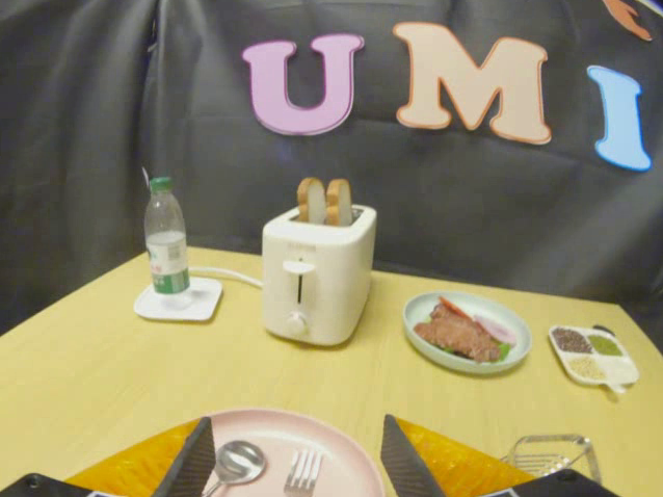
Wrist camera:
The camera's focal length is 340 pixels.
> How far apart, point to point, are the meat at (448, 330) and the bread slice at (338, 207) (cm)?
24.8
